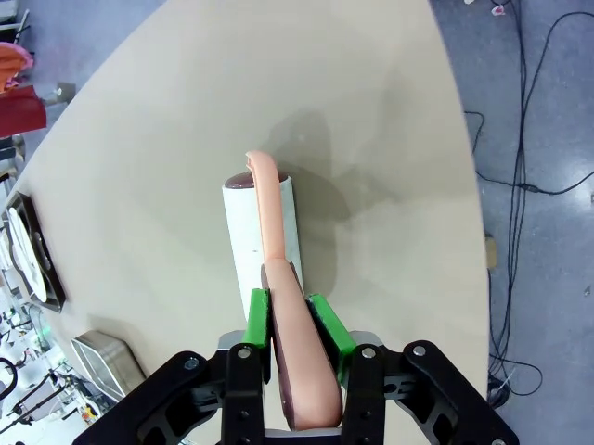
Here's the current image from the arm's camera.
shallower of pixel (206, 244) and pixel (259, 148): pixel (259, 148)
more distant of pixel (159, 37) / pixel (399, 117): pixel (159, 37)
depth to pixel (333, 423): 9.1 centimetres
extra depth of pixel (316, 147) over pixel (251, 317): 8.8 centimetres
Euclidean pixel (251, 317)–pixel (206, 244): 18.5 centimetres
